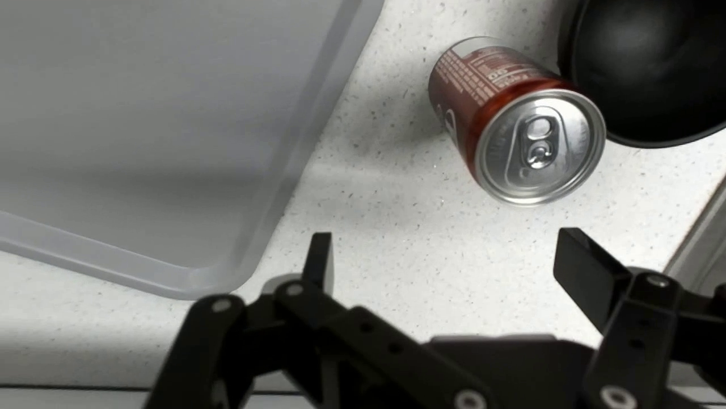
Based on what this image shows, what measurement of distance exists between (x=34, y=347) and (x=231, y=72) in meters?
0.315

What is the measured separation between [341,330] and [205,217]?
0.238 metres

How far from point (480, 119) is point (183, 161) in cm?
19.8

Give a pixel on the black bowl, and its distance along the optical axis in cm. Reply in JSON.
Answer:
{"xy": [652, 68], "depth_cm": 24.7}

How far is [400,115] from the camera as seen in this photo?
0.882ft

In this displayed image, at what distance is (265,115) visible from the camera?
26.1 cm

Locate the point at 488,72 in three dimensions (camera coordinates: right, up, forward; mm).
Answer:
(55, 58, 188)

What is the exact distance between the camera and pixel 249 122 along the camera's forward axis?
263 millimetres

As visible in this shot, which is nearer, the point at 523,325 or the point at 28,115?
the point at 28,115

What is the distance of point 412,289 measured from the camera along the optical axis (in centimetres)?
35.1

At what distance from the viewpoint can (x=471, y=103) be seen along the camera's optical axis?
7.12 inches

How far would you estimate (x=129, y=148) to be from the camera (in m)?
0.268

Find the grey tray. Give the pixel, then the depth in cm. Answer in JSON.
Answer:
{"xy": [142, 142], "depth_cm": 26.6}

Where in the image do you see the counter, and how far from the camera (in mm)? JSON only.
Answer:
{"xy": [396, 239], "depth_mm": 322}

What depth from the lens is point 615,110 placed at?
0.793ft

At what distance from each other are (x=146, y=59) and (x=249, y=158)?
8.1 centimetres

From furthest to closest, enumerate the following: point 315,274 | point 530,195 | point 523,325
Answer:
point 523,325, point 530,195, point 315,274

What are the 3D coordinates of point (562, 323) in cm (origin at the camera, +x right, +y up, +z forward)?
(18.1, -11.4, 38.3)

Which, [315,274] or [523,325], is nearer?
[315,274]

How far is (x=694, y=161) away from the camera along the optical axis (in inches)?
11.78
